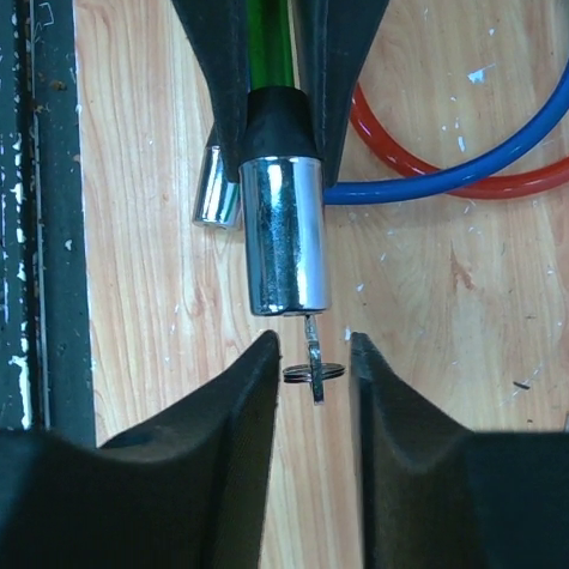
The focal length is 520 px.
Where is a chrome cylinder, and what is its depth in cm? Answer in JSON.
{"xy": [283, 180], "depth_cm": 12.5}
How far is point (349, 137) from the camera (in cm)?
28.9
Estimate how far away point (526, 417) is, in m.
0.284
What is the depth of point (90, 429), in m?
0.273
